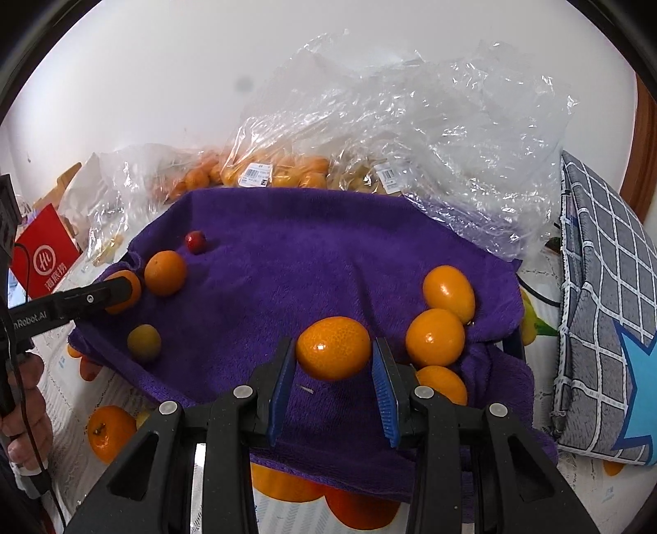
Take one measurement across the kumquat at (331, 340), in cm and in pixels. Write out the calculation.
Real span ~ 2.9 cm
Opposite edges: (326, 318), (341, 379)
Span in pixels = sqrt((341 - 326)**2 + (379 - 318)**2) = 63 px
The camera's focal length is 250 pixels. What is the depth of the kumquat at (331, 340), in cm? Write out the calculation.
Depth = focal length * real span / span in pixels = 250 * 2.9 / 63 = 11.5 cm
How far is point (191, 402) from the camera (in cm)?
9.8
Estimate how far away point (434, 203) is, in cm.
19.5
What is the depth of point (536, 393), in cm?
11.4
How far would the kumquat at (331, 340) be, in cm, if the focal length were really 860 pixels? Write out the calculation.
Depth = focal length * real span / span in pixels = 860 * 2.9 / 63 = 39.6 cm
